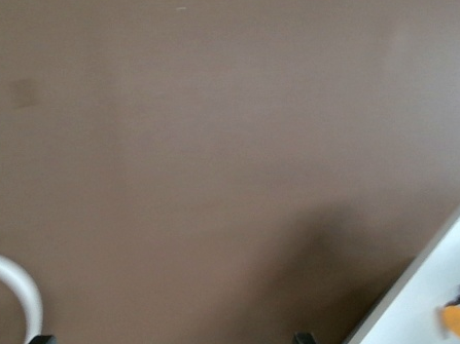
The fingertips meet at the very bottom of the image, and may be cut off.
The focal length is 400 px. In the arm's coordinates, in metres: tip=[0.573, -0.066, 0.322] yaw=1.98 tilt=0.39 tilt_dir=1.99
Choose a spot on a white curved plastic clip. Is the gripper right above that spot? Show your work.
White curved plastic clip: pixel (0, 267)
Spot straight below the gripper: (86, 224)
Gap right in the picture ≈ -0.097 m
Gap up in the picture ≈ -0.042 m
Picture right, in the arm's axes = (cos(yaw), sin(yaw)) = (cos(1.98), sin(1.98)) = (-0.398, 0.917)
Picture up, in the arm's axes = (-sin(yaw), cos(yaw)) = (-0.917, -0.398)
Move = gap right * picture right + gap up * picture up = -0.097 * (-0.398, 0.917) + (-0.042) * (-0.917, -0.398) = (0.077, -0.072) m
Target = tip + move = (0.573, -0.066) + (0.077, -0.072) = (0.650, -0.138) m
Length of the move = sqrt(0.077^2 + (-0.072)^2) = 0.105 m
Lined up (within 0.02 m)? 0.105 >= 0.02, so no
